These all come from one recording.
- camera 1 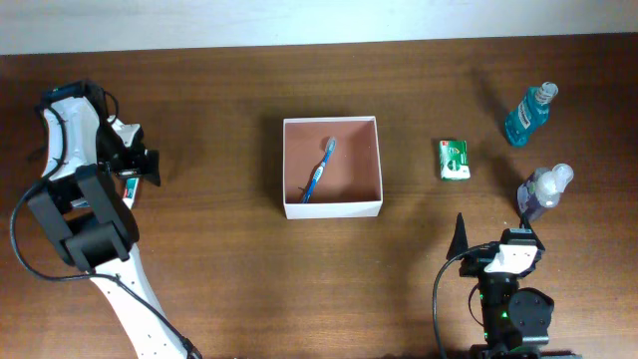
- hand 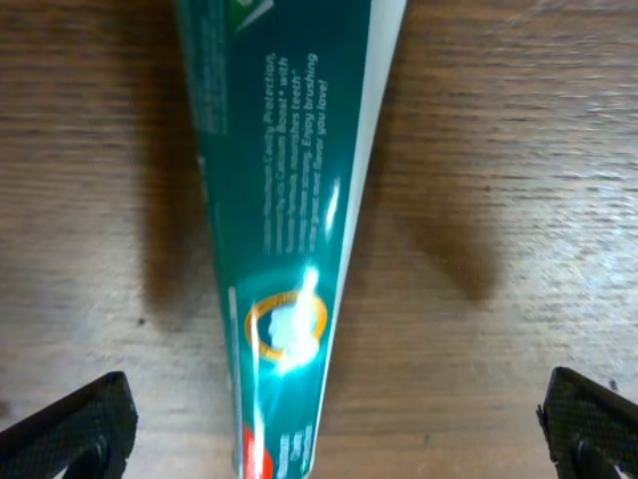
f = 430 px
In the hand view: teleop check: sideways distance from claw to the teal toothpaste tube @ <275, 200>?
left: 0.9 cm

